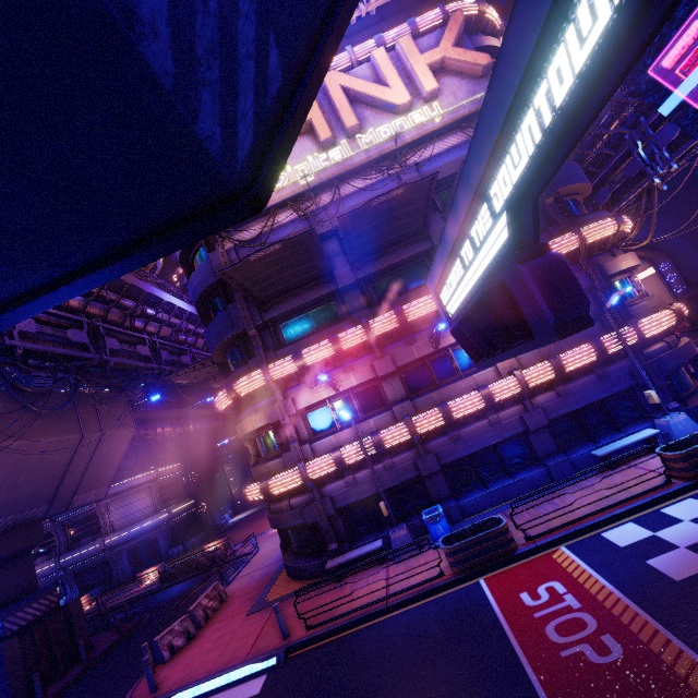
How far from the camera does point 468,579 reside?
10711 millimetres

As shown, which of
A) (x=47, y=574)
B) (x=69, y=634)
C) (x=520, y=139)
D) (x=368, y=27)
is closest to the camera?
(x=520, y=139)

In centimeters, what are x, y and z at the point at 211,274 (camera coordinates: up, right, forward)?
(384, -708, 1792)

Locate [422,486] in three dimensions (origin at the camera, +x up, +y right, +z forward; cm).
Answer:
(-620, 331, 1568)

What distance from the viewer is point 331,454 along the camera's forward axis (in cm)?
1505

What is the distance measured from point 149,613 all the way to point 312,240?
949 inches

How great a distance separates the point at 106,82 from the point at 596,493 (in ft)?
51.8

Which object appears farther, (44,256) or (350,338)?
(350,338)

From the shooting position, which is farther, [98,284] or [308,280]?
[308,280]

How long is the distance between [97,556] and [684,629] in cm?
4320

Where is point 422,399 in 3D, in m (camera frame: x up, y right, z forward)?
(-2.29, 3.32, 15.75)

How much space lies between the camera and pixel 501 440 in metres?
15.1

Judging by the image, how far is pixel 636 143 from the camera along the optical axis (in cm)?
1797

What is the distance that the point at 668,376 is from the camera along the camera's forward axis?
15.0m

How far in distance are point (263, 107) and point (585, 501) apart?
14.8 meters

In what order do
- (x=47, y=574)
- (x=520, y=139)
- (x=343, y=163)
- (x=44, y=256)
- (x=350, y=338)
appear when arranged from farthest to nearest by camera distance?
1. (x=47, y=574)
2. (x=343, y=163)
3. (x=350, y=338)
4. (x=520, y=139)
5. (x=44, y=256)

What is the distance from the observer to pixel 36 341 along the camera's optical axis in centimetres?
1631

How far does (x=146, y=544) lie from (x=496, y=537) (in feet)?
124

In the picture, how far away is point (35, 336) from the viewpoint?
53.7 feet

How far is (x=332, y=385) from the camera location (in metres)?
15.2

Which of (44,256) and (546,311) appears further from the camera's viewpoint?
(546,311)

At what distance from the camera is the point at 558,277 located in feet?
8.68

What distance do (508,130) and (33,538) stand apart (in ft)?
88.1
